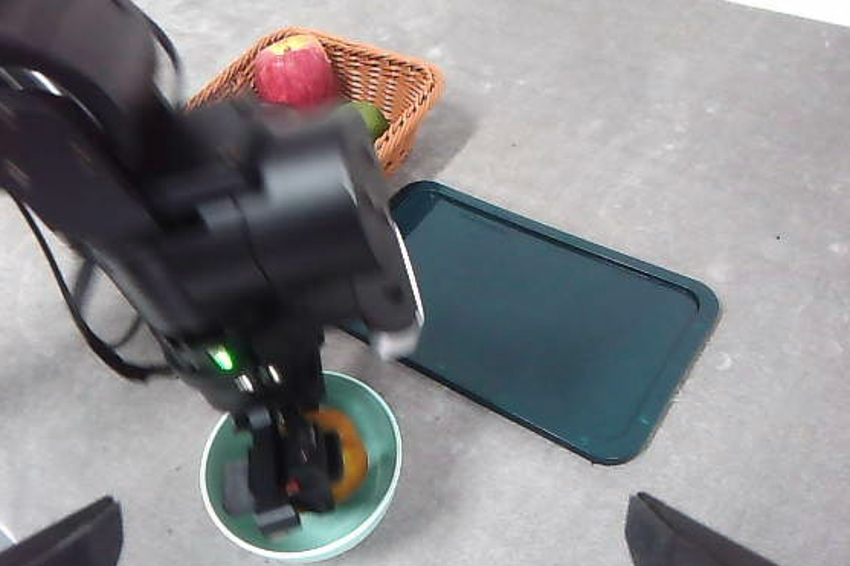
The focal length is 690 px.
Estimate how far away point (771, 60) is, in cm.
62.8
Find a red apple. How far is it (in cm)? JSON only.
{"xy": [292, 70], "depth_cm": 59.5}
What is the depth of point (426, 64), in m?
0.585
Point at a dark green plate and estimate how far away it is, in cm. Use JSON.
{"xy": [566, 334], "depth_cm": 48.7}
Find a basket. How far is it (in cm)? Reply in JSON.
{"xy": [403, 86], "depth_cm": 60.5}
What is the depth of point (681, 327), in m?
0.478
